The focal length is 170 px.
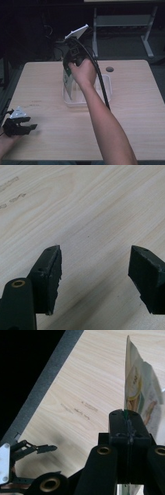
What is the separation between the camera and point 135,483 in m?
0.08

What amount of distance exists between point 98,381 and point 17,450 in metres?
0.23

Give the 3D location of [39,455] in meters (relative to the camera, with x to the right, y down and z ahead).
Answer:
(-0.105, 0.107, 0.438)

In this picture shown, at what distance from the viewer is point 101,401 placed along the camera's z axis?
0.38 meters

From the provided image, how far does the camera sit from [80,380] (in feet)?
1.38

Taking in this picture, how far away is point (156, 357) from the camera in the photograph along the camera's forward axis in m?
0.34

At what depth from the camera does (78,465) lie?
0.38 meters

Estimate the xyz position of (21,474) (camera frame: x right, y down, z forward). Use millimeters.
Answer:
(-153, 157, 455)

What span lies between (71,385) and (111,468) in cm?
38.2

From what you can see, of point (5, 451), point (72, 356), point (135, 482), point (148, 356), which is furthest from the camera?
point (72, 356)

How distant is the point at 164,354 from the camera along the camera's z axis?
0.33m

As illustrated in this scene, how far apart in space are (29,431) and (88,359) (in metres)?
0.24

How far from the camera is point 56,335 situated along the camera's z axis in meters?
1.01

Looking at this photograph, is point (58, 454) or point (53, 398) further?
point (53, 398)

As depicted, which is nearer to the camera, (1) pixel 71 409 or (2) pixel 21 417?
(1) pixel 71 409

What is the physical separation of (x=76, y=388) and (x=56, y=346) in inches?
28.69

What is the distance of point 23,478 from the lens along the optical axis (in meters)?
0.33

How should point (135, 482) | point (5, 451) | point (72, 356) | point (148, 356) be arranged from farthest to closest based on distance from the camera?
point (72, 356)
point (148, 356)
point (5, 451)
point (135, 482)

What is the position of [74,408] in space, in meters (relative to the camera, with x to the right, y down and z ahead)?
(-0.018, -0.010, 0.412)

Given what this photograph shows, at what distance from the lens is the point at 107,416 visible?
0.37 m

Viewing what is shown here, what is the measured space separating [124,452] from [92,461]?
20 mm

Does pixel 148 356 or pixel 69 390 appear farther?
pixel 69 390

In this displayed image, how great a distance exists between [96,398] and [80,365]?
105mm
